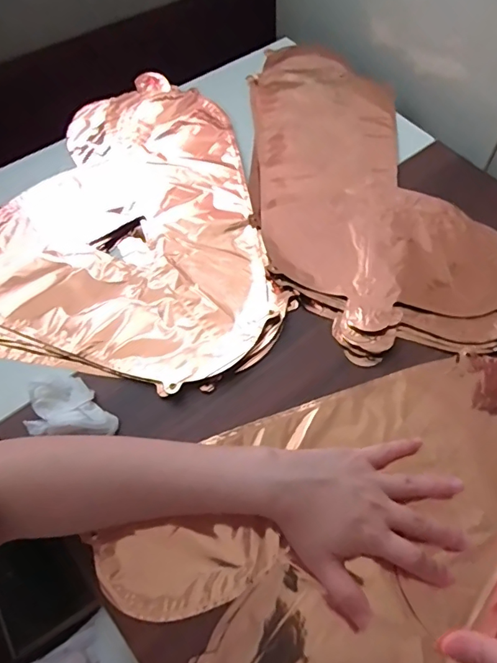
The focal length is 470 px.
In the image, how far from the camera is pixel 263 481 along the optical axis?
0.33 meters

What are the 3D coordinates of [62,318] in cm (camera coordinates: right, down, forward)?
(-16.6, -1.1, 44.6)

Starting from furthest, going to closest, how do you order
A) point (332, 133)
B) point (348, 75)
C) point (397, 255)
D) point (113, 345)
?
1. point (348, 75)
2. point (332, 133)
3. point (397, 255)
4. point (113, 345)

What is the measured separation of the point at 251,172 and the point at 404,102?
0.802 ft

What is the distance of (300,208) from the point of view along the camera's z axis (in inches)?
20.41

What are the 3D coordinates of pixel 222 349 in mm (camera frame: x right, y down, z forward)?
(-22, 16, 431)

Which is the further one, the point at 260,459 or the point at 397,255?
the point at 397,255

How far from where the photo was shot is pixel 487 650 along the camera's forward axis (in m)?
0.29

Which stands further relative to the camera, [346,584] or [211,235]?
[211,235]

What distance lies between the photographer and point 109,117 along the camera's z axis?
0.60 metres

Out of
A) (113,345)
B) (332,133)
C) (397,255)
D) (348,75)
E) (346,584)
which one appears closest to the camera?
(346,584)

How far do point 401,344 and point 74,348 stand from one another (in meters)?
0.30

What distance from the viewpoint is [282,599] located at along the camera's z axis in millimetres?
332

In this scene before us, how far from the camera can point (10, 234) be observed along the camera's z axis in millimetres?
498

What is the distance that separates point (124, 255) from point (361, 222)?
25.0 cm

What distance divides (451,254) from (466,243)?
1.05 inches

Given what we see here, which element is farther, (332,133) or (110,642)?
(332,133)

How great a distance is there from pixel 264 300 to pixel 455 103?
0.39 m

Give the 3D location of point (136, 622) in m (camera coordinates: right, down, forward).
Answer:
(-0.077, 0.203, 0.332)

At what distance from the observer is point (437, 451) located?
0.38 m

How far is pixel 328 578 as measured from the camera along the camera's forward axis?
315 millimetres

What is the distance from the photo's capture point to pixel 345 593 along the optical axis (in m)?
0.31

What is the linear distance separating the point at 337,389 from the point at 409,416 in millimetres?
67
